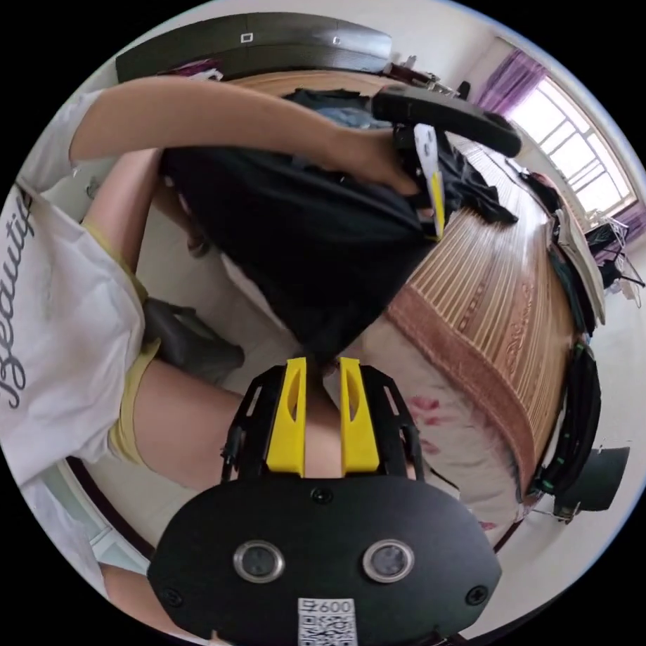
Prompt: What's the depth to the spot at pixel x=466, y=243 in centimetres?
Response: 28 centimeters.

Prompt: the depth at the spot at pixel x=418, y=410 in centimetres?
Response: 24 centimeters.

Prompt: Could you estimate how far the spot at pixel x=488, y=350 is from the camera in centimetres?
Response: 21 centimeters.

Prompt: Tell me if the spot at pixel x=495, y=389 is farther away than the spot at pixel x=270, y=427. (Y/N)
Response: Y.

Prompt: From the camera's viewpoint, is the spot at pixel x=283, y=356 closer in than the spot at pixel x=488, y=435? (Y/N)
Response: N.

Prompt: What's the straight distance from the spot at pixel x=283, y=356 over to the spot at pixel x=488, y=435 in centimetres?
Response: 67 centimeters.

